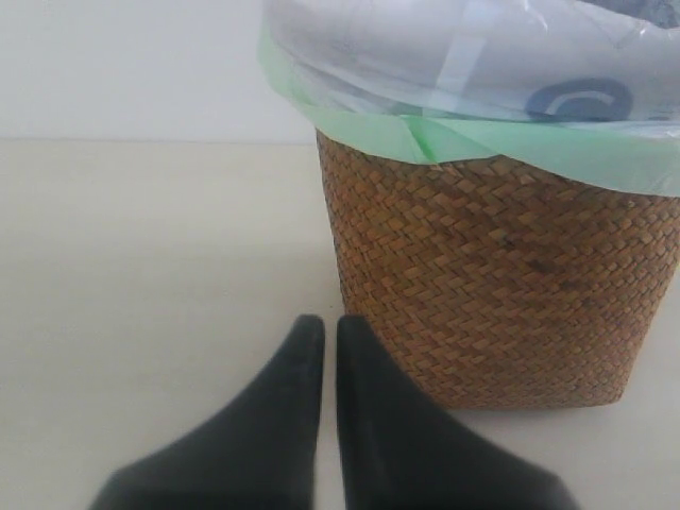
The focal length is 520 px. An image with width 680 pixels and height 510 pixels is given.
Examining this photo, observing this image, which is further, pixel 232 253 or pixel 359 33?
pixel 232 253

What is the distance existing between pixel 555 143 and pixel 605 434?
22.4 cm

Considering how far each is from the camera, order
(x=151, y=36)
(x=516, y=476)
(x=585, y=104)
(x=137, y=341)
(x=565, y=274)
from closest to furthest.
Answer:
(x=516, y=476) → (x=585, y=104) → (x=565, y=274) → (x=137, y=341) → (x=151, y=36)

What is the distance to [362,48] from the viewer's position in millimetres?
195

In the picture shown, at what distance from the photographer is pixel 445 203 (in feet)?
0.77

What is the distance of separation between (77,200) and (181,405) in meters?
0.32

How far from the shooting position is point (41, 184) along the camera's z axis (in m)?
0.59

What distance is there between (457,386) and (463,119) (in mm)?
183

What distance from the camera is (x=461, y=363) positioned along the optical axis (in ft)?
0.99

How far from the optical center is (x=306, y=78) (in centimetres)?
24.1

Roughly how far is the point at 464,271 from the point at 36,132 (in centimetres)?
63.0

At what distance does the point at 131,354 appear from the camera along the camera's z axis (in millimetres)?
377

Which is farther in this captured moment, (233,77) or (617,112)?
(233,77)

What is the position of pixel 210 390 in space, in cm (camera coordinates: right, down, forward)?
(-8.4, 10.6, 35.0)

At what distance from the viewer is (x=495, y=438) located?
1.059 feet

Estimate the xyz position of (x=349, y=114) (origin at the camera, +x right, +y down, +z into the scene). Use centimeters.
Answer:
(0.5, -5.0, 22.6)

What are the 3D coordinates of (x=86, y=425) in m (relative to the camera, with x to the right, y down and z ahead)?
(-0.154, 0.120, 0.326)

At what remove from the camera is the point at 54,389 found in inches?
13.73

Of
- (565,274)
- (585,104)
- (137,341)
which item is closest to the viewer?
(585,104)

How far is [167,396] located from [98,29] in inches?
17.96

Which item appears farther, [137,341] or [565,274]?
[137,341]

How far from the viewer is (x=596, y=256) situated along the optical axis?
0.811ft
